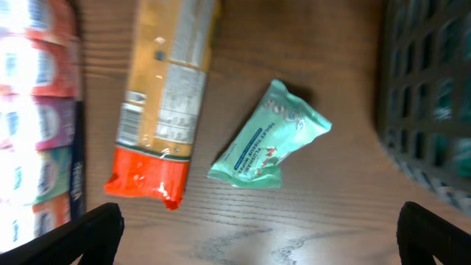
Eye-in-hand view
The straight-line distance between the gripper tips and the mint-green packet at (285, 124) is 15.1 cm.
